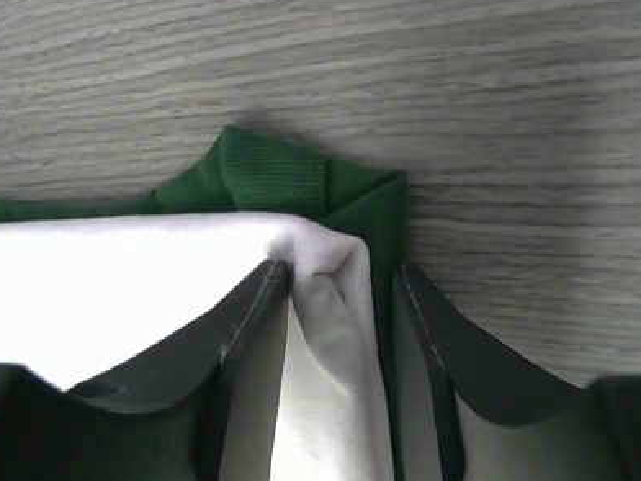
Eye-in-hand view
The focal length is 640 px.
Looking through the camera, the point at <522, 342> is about 14.2 cm away.
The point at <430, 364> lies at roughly 8.5 cm from the camera.
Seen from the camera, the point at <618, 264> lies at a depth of 12.8 cm.
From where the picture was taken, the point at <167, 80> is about 16.8 cm away.
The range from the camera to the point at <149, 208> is 18.1 cm.
